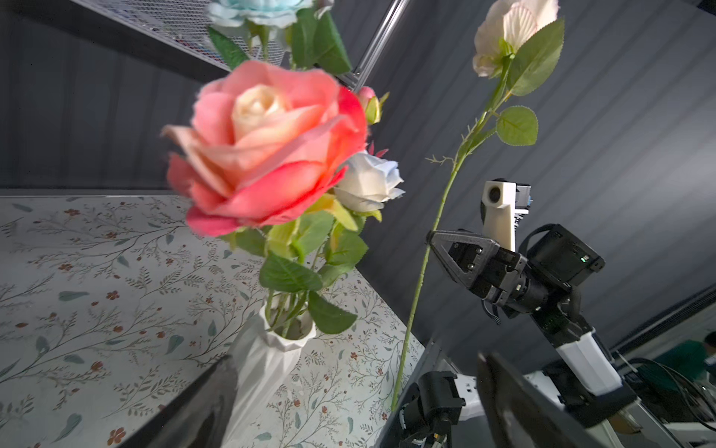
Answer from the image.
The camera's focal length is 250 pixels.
Q1. With y measured upward from the image's bottom edge, which of the pink-budded flower seen at 272,136 or the white vase comes first when sorting by y ascending?
A1. the white vase

Q2. With one ping from a sonar on the camera, would it pick up the echo off the pink-budded flower seen at 272,136 before the one off the white vase?
A2. yes

Q3. A laser rangefinder at the camera fires one pulse that strikes both the white vase and the pink-budded flower seen at 272,136. Does the reflection off the white vase come back later?
A3. yes

Q4. As the wrist camera sees it, which direction, right or left, takes the gripper away from contact with the white vase?
A4. right

